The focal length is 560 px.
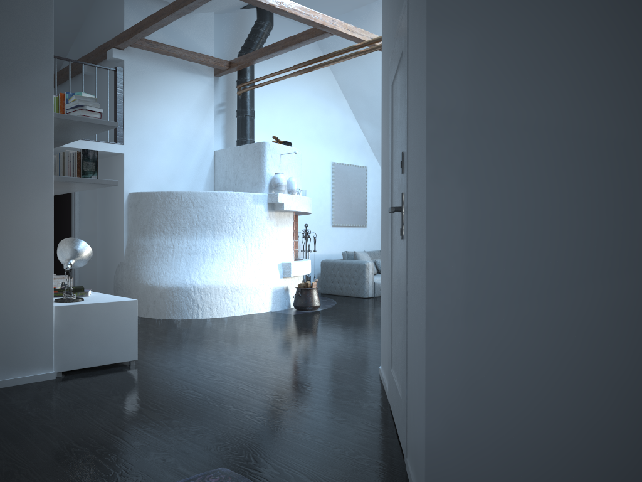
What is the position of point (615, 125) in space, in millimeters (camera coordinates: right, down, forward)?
(762, -298, 1439)

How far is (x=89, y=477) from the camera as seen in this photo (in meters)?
2.29

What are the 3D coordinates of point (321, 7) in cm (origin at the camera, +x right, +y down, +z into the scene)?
(1, -382, 909)

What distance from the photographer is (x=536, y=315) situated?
1.59 metres

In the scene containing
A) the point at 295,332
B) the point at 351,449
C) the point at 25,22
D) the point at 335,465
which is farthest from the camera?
the point at 295,332

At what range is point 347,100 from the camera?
10.6m

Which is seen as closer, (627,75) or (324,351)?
(627,75)

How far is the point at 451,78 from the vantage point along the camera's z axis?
5.89 ft

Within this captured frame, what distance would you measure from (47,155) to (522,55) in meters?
3.34

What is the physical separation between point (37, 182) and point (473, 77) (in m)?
3.19

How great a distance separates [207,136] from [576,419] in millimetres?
7500

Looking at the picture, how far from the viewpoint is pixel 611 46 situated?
1446 mm

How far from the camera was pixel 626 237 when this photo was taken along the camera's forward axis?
1.42 metres

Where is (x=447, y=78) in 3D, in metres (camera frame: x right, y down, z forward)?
(0.41, -0.53, 1.80)

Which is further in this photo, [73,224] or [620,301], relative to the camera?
[73,224]

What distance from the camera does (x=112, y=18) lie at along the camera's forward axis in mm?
7680

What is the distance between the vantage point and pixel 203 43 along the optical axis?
27.1 feet

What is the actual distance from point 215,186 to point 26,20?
468 cm

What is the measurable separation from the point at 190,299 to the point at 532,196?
18.6 feet

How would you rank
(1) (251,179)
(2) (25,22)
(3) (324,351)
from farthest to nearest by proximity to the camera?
(1) (251,179) → (3) (324,351) → (2) (25,22)

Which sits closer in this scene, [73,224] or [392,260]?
[392,260]

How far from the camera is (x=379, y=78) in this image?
9.85 meters

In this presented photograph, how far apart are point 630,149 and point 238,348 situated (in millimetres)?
4080
